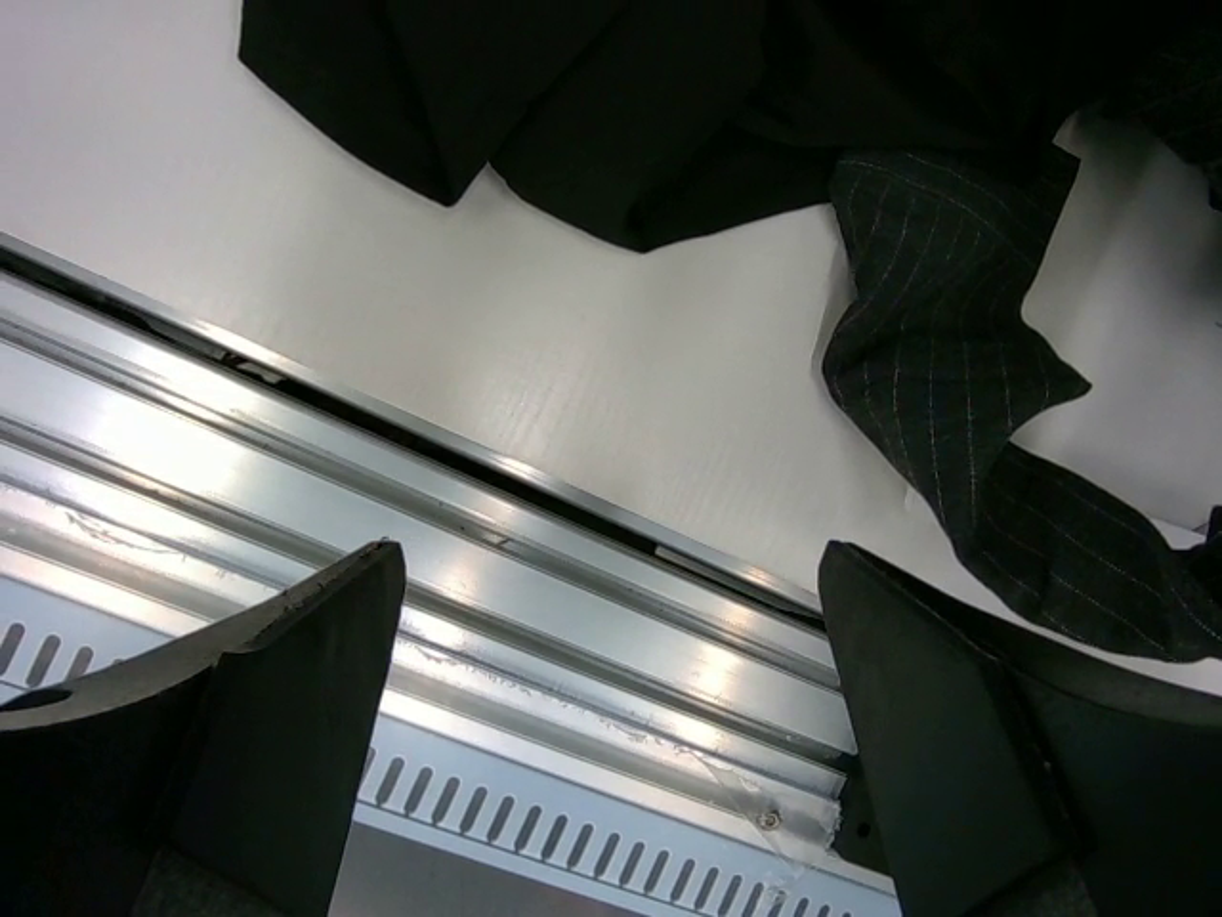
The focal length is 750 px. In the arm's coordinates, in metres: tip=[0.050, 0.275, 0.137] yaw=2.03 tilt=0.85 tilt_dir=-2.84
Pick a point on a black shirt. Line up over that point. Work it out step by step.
Black shirt: at (573, 96)
Where the gripper would land: (553, 505)
Gap right in the picture ≈ 0.003 m
Gap up in the picture ≈ 0.127 m
Picture right, in the arm's axes = (cos(yaw), sin(yaw)) = (cos(2.03), sin(2.03)) = (-0.443, 0.896)
Picture up, in the arm's axes = (-sin(yaw), cos(yaw)) = (-0.896, -0.443)
Move = gap right × picture right + gap up × picture up = 0.003 × (-0.443, 0.896) + 0.127 × (-0.896, -0.443) = (-0.115, -0.054) m
Goal = tip + move = (0.050, 0.275) + (-0.115, -0.054) = (-0.065, 0.221) m
Length of the move = √((-0.115)² + (-0.054)²) = 0.127 m
Lined up before the move (within 0.02 m)? 0.127 ≥ 0.02, so no
